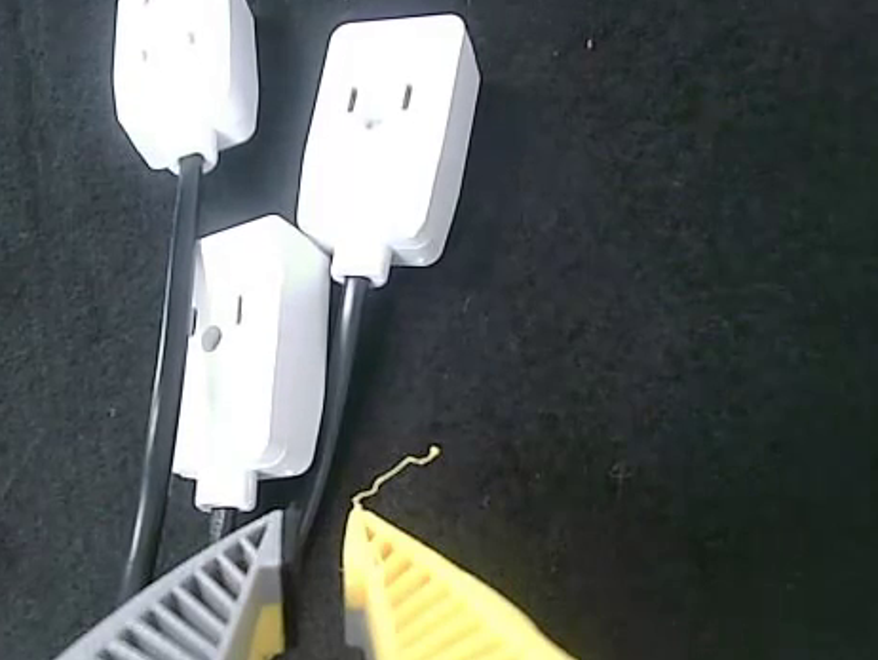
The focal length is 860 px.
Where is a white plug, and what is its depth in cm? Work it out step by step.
Pixel: (187, 38)
Endpoints: (112, 69), (256, 59)
Size in the image = √((256 - 112)² + (69 - 59)²) = 144 px
True size ≈ 3.2 cm
Distance = focal length · true size / size in the image = 860 · 3.2 / 144 = 19.1 cm
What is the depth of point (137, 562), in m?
0.149
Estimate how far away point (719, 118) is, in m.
0.169
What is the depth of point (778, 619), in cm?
13.9
